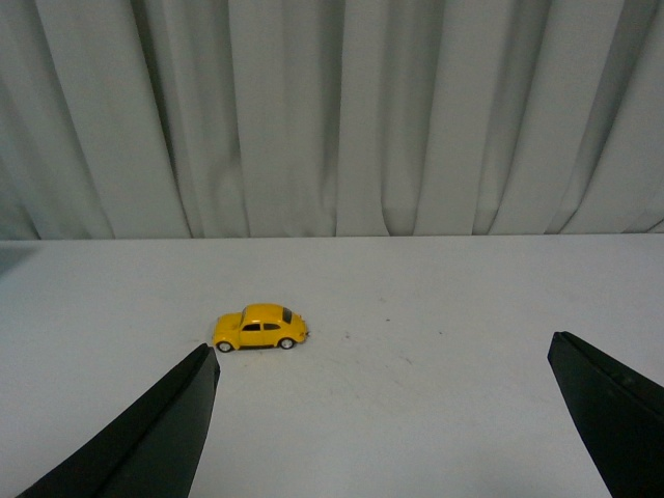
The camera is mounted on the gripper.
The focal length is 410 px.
**I'm trying to figure out if the point at (536, 253) or the point at (130, 438) is closer to the camera. Which?**
The point at (130, 438)

**distance from camera to the point at (216, 225)? Spell it out.**
Sixty-seven centimetres

**how far between the point at (418, 296) and the point at (536, 253)
Spell it out.**
Twenty-five centimetres

**nearer the camera? the point at (346, 201) or the point at (351, 447)**
The point at (351, 447)

**The point at (418, 296) — depth? Spell it out.**
Fifty-seven centimetres

**I'd like the distance from the camera to the point at (608, 24). Spell it out.**
Fifty centimetres

**Tell me the distance between the point at (608, 24) and the point at (351, 447). Spell it out.**
Fifty-seven centimetres

**From the point at (130, 438), how far is the point at (216, 225)? Spell it out.**
Sixty-two centimetres

